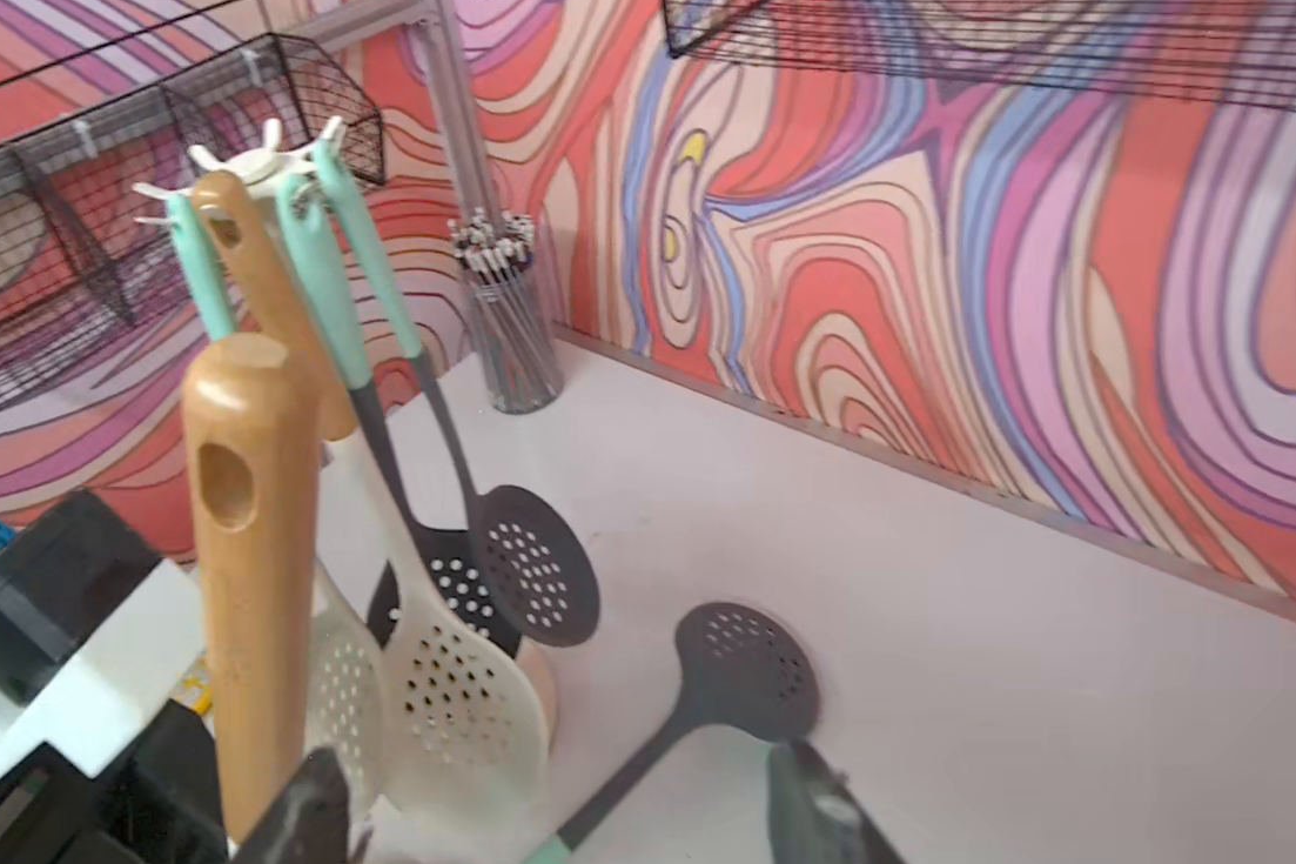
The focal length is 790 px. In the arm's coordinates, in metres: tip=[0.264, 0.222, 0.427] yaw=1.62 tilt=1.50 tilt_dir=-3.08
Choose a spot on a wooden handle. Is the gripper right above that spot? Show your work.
Wooden handle: at (249, 396)
Where the gripper would land: below the picture
Gap right in the picture ≈ -0.046 m
Gap up in the picture ≈ 0.048 m
Picture right, in the arm's axes = (cos(yaw), sin(yaw)) = (cos(1.62), sin(1.62)) = (-0.049, 0.999)
Picture up, in the arm's axes = (-sin(yaw), cos(yaw)) = (-0.999, -0.049)
Move = gap right × picture right + gap up × picture up = -0.046 × (-0.049, 0.999) + 0.048 × (-0.999, -0.049) = (-0.046, -0.048) m
Goal = tip + move = (0.264, 0.222) + (-0.046, -0.048) = (0.218, 0.174) m
Distance to move = √((-0.046)² + (-0.048)²) = 0.066 m
Lined up (within 0.02 m)? 0.066 ≥ 0.02, so no
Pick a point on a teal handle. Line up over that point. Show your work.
Teal handle: at (335, 176)
Where the gripper would land: below the picture
Gap right in the picture ≈ -0.101 m
Gap up in the picture ≈ 0.272 m
Picture right, in the arm's axes = (cos(yaw), sin(yaw)) = (cos(1.62), sin(1.62)) = (-0.049, 0.999)
Picture up, in the arm's axes = (-sin(yaw), cos(yaw)) = (-0.999, -0.049)
Move = gap right × picture right + gap up × picture up = -0.101 × (-0.049, 0.999) + 0.272 × (-0.999, -0.049) = (-0.267, -0.114) m
Goal = tip + move = (0.264, 0.222) + (-0.267, -0.114) = (-0.003, 0.108) m
Distance to move = √((-0.267)² + (-0.114)²) = 0.290 m
Lined up before the move (within 0.02 m)? 0.290 ≥ 0.02, so no
